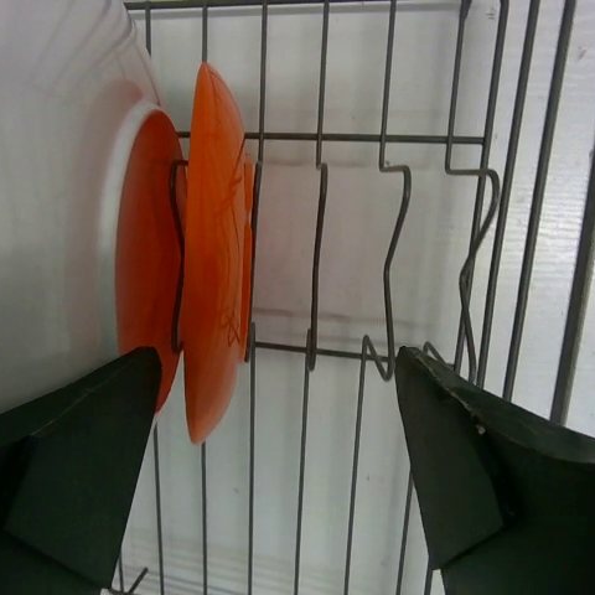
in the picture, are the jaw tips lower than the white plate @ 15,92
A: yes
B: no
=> A: yes
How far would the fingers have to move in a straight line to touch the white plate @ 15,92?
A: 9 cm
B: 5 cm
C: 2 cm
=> A: 9 cm
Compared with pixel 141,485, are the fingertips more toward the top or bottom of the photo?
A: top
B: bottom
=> A: top
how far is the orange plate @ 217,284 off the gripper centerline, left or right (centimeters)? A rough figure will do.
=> 2 cm to the left
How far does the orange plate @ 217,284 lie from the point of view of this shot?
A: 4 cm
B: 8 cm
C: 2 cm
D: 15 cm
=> D: 15 cm
